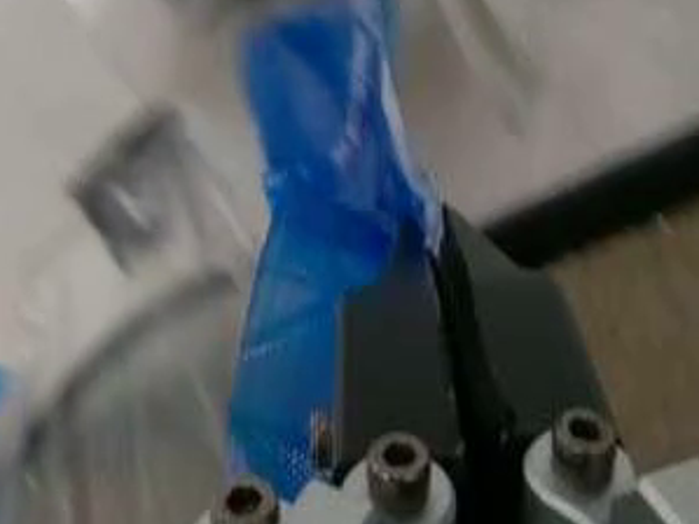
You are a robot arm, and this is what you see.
<question>What's the depth of the point at (676, 256) in this frame? Say it as you would aloud.</question>
<answer>fifty-two centimetres</answer>
<question>Am I right that the point at (695, 15) is closer to the camera than the point at (651, 256), or not?</question>
<answer>yes</answer>
<question>dist the point at (681, 218) to the point at (695, 15)? Say it as you would aloud.</question>
<answer>twelve centimetres</answer>
<question>Tell me the distance from the camera to the point at (681, 218). Say it as you would aloud.</question>
<answer>fifty-three centimetres</answer>
<question>From where this photo was taken, how far away is the point at (106, 76)? Say it as you would aloud.</question>
<answer>fifty-three centimetres</answer>
